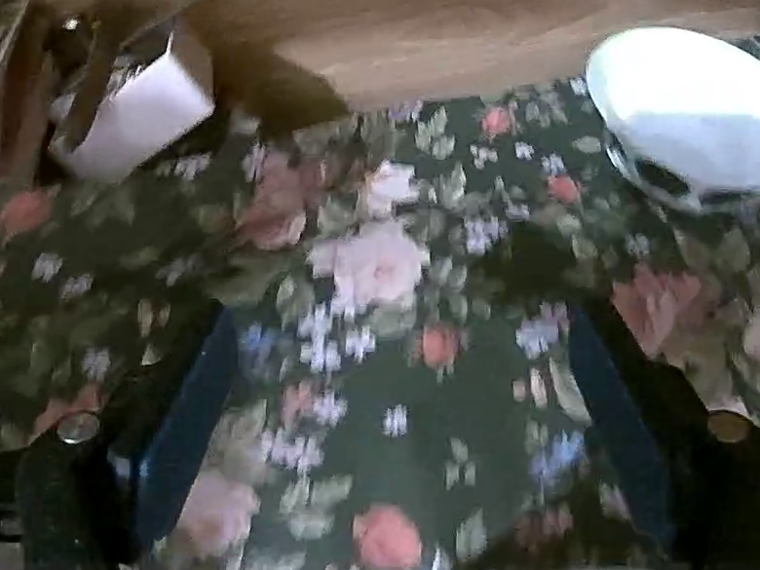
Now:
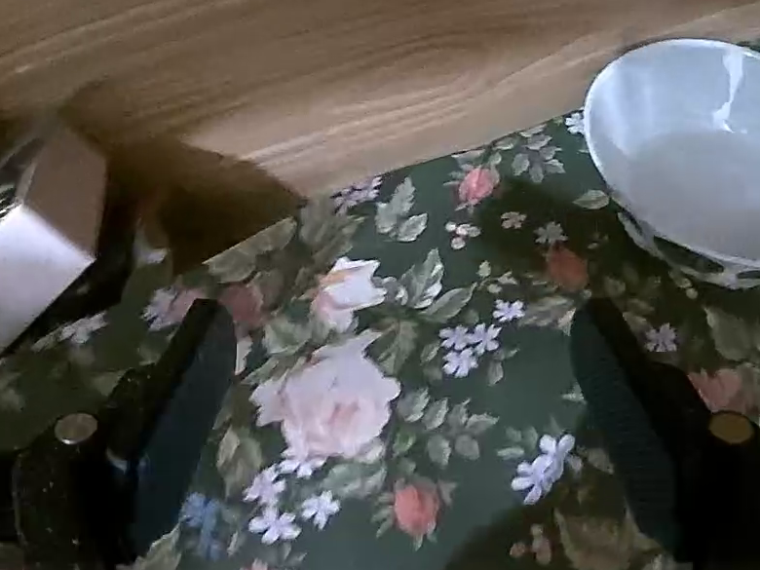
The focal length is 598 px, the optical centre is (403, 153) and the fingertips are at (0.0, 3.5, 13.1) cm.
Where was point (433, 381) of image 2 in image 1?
[458, 253]
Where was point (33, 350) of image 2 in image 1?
[154, 173]
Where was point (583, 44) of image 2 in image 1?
[587, 23]
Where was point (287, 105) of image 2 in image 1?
[356, 34]
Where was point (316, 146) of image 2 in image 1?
[374, 71]
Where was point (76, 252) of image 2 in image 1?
[202, 101]
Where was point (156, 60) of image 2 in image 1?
out of view
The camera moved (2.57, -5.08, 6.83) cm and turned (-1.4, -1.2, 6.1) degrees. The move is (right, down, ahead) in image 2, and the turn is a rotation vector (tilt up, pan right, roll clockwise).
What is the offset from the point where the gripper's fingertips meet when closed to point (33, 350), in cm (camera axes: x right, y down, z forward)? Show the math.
In image 1: (154, 173)
Lens distortion: too large to triangulate
Depth by eye ≈ 15.9 cm
Right of the camera ≈ -12.0 cm
Down from the camera ≈ 6.4 cm
From the fingertips = (right, down, depth) − fingertips = (-12.0, 6.4, 15.9) − (0.0, 3.5, 13.1) = (-12.0, 2.9, 2.8) cm
Between the fingers? no
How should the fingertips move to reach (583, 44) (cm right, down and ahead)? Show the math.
In image 1: (587, 23)
Lens distortion: too large to triangulate
Depth by eye ≈ 29.1 cm
Right of the camera ≈ 9.2 cm
Down from the camera ≈ -5.5 cm
From the fingertips = (right, down, depth) − fingertips = (9.2, -5.5, 29.1) − (0.0, 3.5, 13.1) = (9.2, -9.0, 16.0) cm
Between the fingers? no
